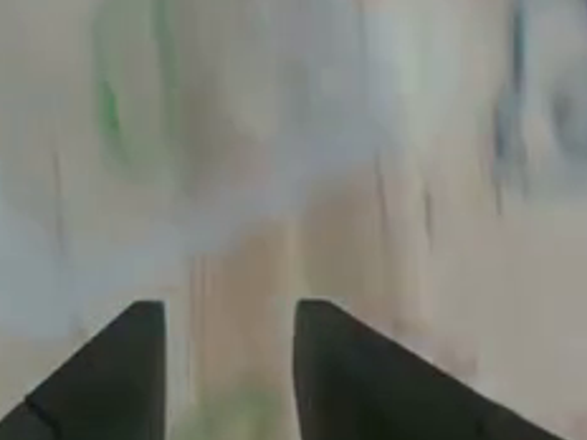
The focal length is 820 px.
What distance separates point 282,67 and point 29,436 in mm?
258

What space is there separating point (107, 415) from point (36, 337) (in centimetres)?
25.8

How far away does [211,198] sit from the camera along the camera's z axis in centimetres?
31.5

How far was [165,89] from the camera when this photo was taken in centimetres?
30.7

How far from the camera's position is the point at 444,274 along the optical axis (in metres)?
0.33

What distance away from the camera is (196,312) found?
31.9 centimetres

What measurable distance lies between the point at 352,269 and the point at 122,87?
0.11m

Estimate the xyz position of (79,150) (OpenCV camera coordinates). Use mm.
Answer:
(-82, -27, 306)

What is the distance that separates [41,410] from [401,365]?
0.04 metres

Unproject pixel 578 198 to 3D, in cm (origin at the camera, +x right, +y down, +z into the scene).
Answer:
(10.5, -0.8, 33.1)

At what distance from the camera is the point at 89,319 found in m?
0.32

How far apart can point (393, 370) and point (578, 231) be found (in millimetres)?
265

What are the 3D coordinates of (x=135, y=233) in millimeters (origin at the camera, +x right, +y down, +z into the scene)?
(-62, 5, 313)

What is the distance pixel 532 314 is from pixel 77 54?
20.0 cm

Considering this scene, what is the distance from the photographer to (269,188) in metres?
0.32

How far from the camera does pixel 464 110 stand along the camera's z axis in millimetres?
322

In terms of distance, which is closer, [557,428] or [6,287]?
[6,287]

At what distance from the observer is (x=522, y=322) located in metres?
0.34

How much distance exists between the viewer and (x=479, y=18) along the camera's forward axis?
1.045ft
